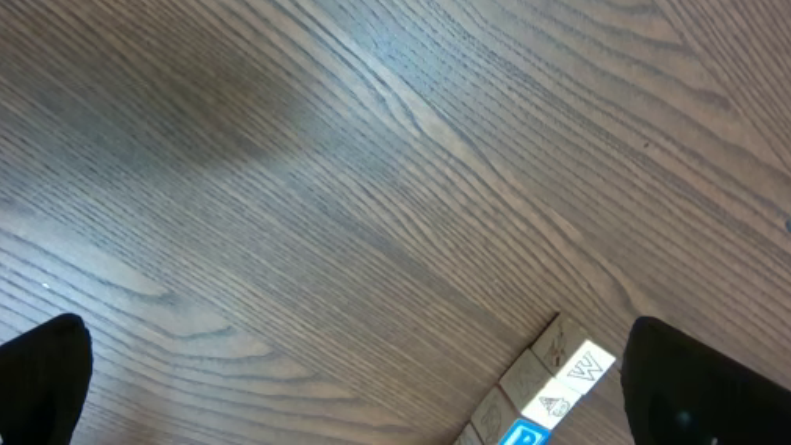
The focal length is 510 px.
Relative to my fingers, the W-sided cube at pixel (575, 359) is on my right.
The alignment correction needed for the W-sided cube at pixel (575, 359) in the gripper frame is 5.3 inches right and 6.5 inches down.
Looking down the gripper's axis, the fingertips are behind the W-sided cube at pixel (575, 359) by 5.9 inches.
